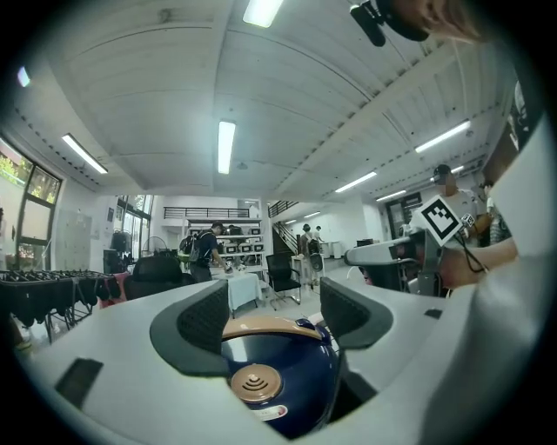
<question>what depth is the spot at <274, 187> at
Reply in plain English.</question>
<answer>It's 3.94 meters away.</answer>
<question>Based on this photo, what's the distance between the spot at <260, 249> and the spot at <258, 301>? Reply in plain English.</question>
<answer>Looks like 1.23 meters.</answer>
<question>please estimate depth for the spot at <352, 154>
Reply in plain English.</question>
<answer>It's about 2.42 meters away.</answer>
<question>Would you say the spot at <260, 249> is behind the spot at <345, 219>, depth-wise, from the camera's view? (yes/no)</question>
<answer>No</answer>
